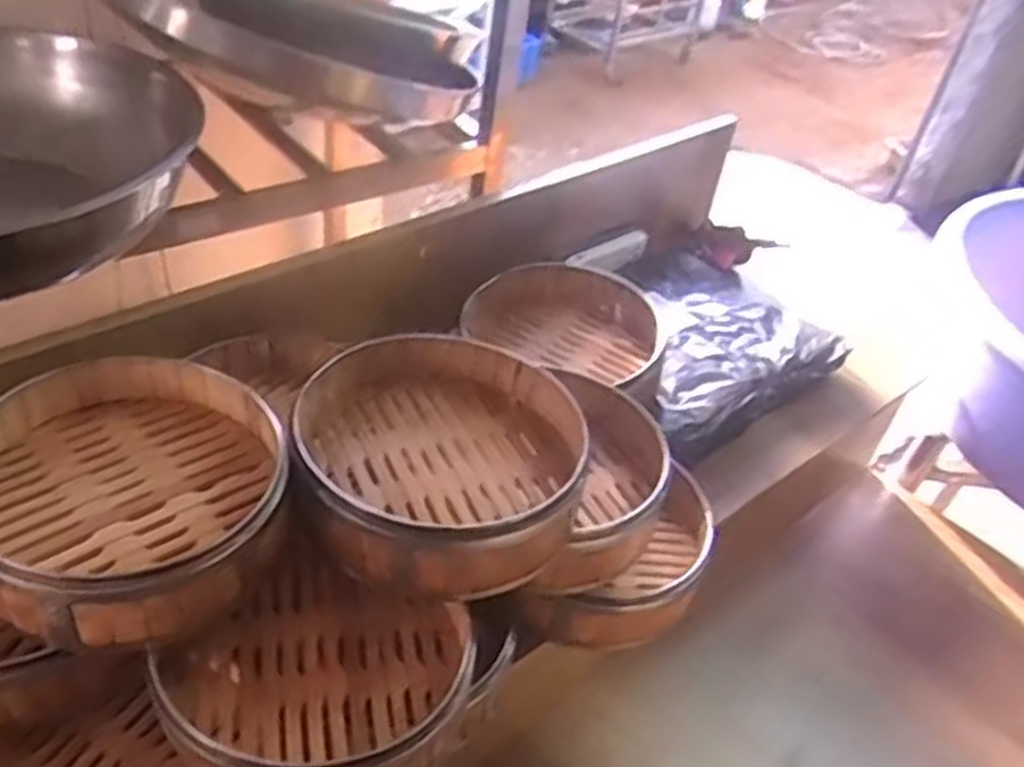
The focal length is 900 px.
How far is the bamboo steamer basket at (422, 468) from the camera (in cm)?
66.3
